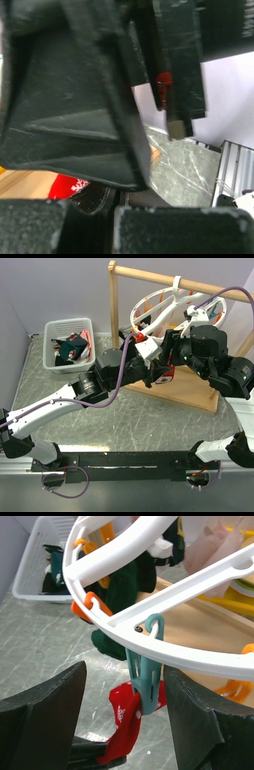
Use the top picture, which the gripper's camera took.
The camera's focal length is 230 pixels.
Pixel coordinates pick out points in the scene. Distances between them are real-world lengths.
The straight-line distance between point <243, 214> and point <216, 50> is 6.2cm.
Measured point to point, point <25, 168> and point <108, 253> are 6.2cm apart.
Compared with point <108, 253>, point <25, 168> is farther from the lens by 4.2cm.
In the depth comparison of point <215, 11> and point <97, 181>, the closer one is point <215, 11>.
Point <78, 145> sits 9.1cm from the camera.
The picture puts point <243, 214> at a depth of 3.2cm.
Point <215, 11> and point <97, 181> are 7.1cm apart.
